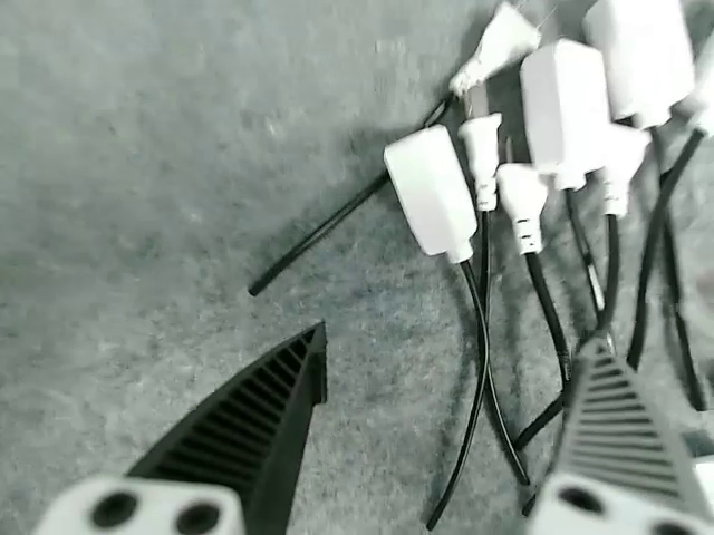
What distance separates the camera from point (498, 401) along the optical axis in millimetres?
229

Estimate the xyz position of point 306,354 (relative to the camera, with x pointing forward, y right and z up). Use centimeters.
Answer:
(11.9, -1.2, -2.1)

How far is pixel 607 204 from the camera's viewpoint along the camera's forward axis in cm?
21.2

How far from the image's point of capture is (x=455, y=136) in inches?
8.79

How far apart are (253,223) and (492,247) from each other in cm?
10.9

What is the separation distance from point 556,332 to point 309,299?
0.109 metres

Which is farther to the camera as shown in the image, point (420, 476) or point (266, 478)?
point (420, 476)

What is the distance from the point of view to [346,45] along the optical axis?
22.4 centimetres

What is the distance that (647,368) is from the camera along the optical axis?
0.224 m

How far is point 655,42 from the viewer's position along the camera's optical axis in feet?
0.638

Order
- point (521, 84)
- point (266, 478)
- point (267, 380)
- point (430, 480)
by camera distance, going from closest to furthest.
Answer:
point (266, 478), point (267, 380), point (521, 84), point (430, 480)

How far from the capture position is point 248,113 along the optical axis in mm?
229

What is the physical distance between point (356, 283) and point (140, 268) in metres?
0.102

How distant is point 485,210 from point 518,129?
37 millimetres

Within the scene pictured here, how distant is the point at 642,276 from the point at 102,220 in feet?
0.805

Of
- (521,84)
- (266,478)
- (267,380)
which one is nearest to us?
(266,478)

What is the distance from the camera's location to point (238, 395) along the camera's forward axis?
0.337 ft

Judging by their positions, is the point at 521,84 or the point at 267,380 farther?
the point at 521,84

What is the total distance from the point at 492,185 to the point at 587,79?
5.3 cm

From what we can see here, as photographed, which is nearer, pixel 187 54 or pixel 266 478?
pixel 266 478

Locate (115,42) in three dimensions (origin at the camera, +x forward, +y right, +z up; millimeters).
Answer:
(231, -110, 102)

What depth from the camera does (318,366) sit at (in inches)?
4.72

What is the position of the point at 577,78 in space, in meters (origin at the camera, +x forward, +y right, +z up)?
(0.194, 0.085, 0.072)
